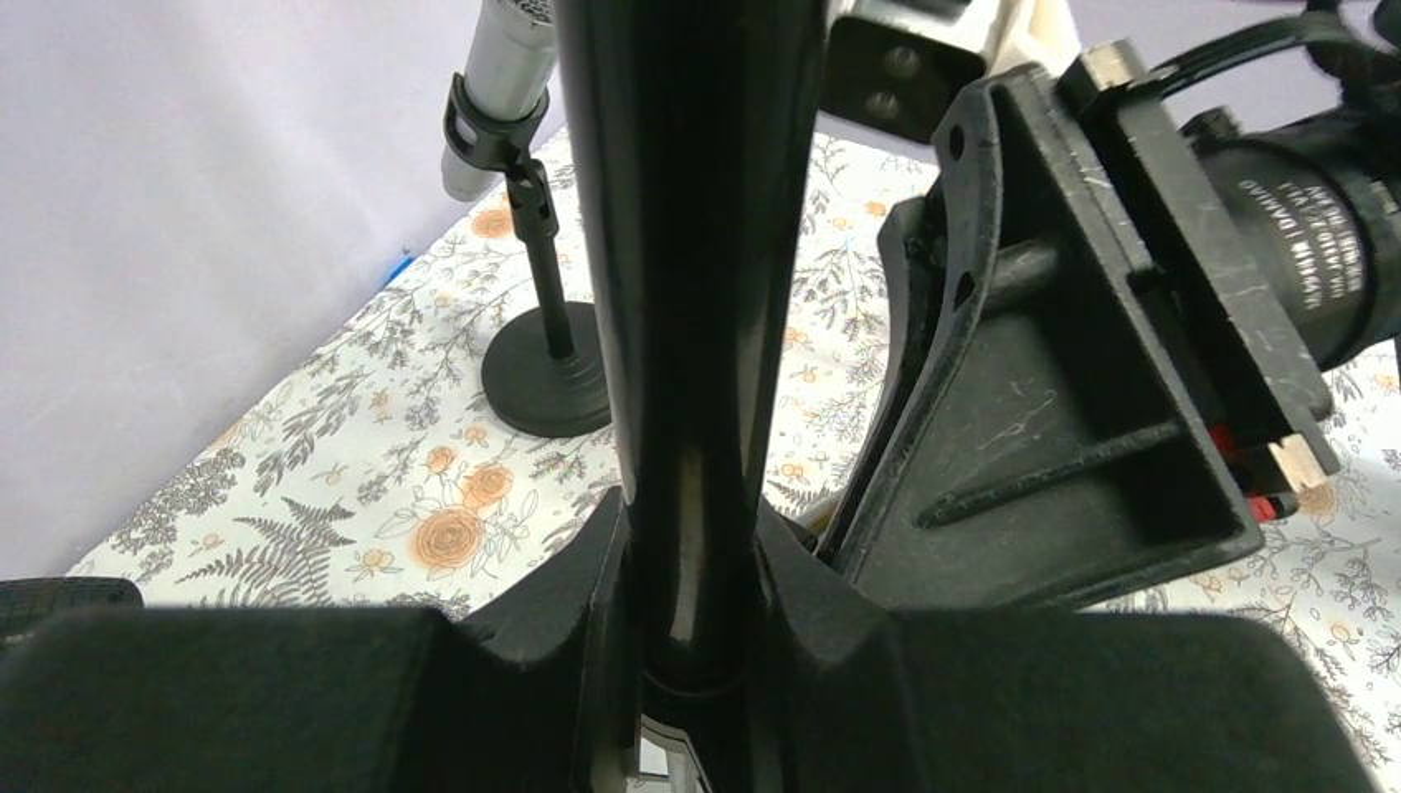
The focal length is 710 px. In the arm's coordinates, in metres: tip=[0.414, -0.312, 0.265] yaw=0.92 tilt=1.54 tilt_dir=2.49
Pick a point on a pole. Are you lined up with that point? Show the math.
Pole: pixel (693, 248)
Where the gripper would land if it went straight down: (698, 763)
Error right in the image ≈ 0.001 m
Error up in the image ≈ -0.029 m (measured parallel to the ground, though from here the point appears above the landing spot)
Image right, in the arm's axes = (cos(yaw), sin(yaw)) = (cos(0.92), sin(0.92)) = (0.606, 0.796)
Image up, in the arm's axes = (-sin(yaw), cos(yaw)) = (-0.796, 0.606)
Move = error right × image right + error up × image up = 0.001 × (0.606, 0.796) + (-0.029) × (-0.796, 0.606) = (0.024, -0.017) m
New position = tip + move = (0.414, -0.312) + (0.024, -0.017) = (0.438, -0.329) m
Distance to move = √(0.024² + (-0.017)²) = 0.029 m
Lined up (within 0.02 m)? 0.029 ≥ 0.02, so no
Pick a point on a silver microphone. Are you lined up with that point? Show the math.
Silver microphone: pixel (504, 58)
Where the gripper would land if it went straight down: (698, 763)
Error right in the image ≈ -0.078 m
Error up in the image ≈ 0.205 m
Image right, in the arm's axes = (cos(yaw), sin(yaw)) = (cos(0.92), sin(0.92)) = (0.606, 0.796)
Image up, in the arm's axes = (-sin(yaw), cos(yaw)) = (-0.796, 0.606)
Move = error right × image right + error up × image up = -0.078 × (0.606, 0.796) + 0.205 × (-0.796, 0.606) = (-0.210, 0.062) m
New position = tip + move = (0.414, -0.312) + (-0.210, 0.062) = (0.204, -0.250) m
Distance to move = √((-0.210)² + 0.062²) = 0.219 m
Lined up (within 0.02 m)? 0.219 ≥ 0.02, so no
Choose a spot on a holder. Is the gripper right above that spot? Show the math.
Holder: pixel (546, 372)
Where the gripper would land if it went straight down: (698, 763)
Error right in the image ≈ -0.103 m
Error up in the image ≈ 0.233 m
Image right, in the arm's axes = (cos(yaw), sin(yaw)) = (cos(0.92), sin(0.92)) = (0.606, 0.796)
Image up, in the arm's axes = (-sin(yaw), cos(yaw)) = (-0.796, 0.606)
Move = error right × image right + error up × image up = -0.103 × (0.606, 0.796) + 0.233 × (-0.796, 0.606) = (-0.248, 0.059) m
New position = tip + move = (0.414, -0.312) + (-0.248, 0.059) = (0.166, -0.253) m
Distance to move = √((-0.248)² + 0.059²) = 0.255 m
Lined up (within 0.02 m)? 0.255 ≥ 0.02, so no
